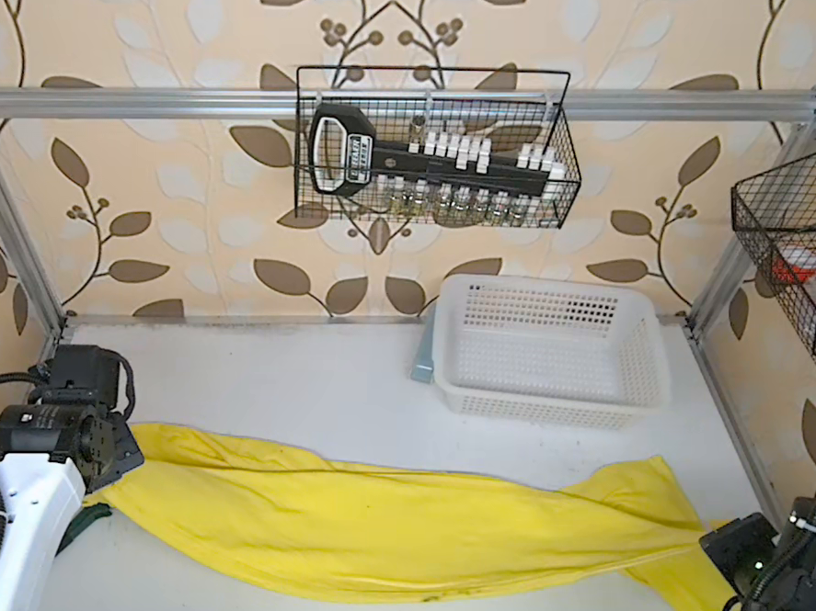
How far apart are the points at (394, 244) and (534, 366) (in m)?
0.320
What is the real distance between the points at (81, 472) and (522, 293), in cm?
84.2
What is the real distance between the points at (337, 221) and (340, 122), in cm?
29.9
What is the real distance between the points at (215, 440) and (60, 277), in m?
0.445
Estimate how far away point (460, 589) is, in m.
0.838
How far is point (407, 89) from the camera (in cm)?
93.3
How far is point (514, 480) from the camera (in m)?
1.007
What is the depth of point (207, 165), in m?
1.027
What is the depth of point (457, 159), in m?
0.838
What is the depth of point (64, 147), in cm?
100.9
